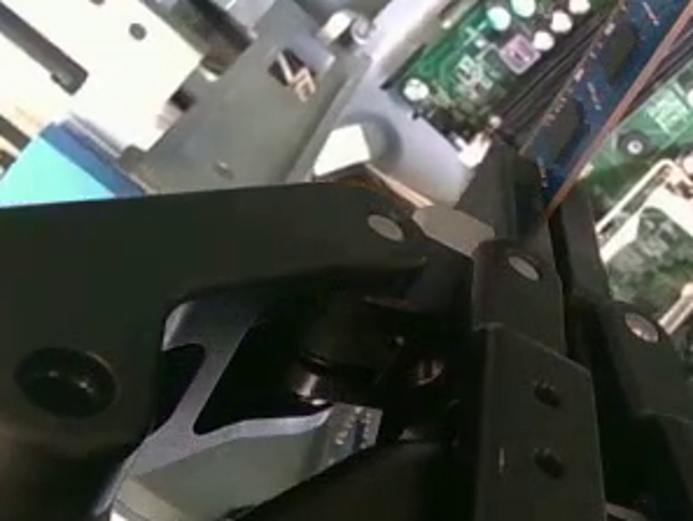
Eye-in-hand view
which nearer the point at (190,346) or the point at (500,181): point at (190,346)
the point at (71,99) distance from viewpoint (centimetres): 20.9
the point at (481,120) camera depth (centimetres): 34.3
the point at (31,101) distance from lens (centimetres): 21.1
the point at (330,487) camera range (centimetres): 8.0
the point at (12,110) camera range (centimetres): 21.3
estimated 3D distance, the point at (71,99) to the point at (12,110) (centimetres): 1.4
